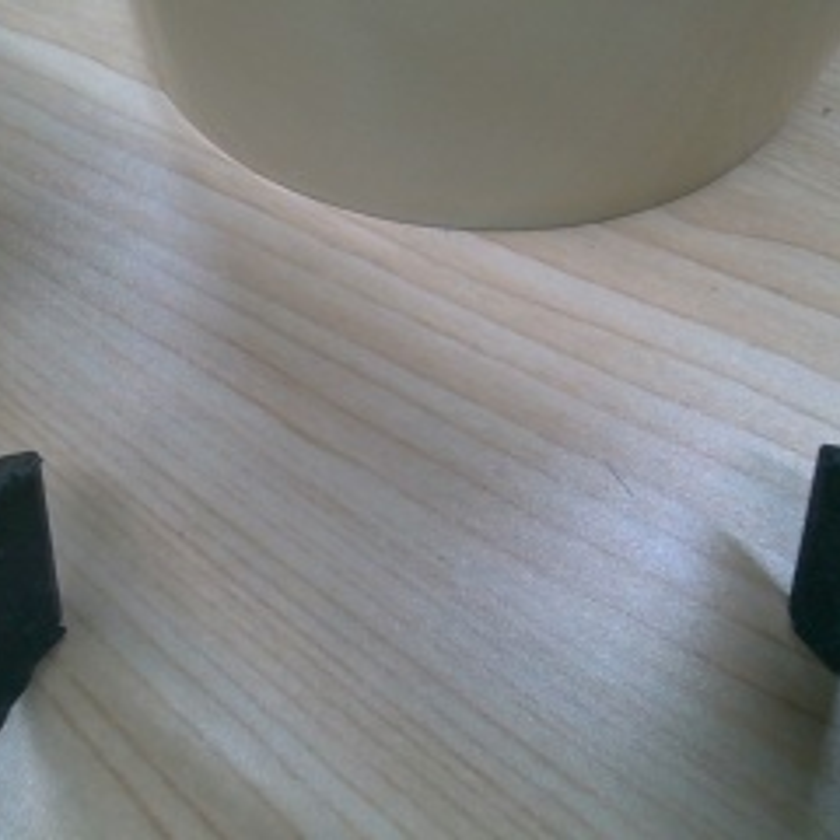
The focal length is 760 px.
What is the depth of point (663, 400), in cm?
10.9
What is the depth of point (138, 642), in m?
0.094
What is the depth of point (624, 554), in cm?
9.9
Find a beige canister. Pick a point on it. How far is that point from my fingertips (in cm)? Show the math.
Where the fingertips would meet: at (415, 463), depth ~ 11.2 cm
Beige canister: at (442, 113), depth ~ 10.5 cm
Forward = object depth - fingertip depth = 10.5 - 11.2 = -0.7 cm
Right of the fingertips ~ 0.3 cm
Down from the fingertips ~ -4.9 cm
Straight-line distance = sqrt(forward**2 + right**2 + down**2) = sqrt((-0.7)**2 + 0.3**2 + (-4.9)**2) = 5.0 cm
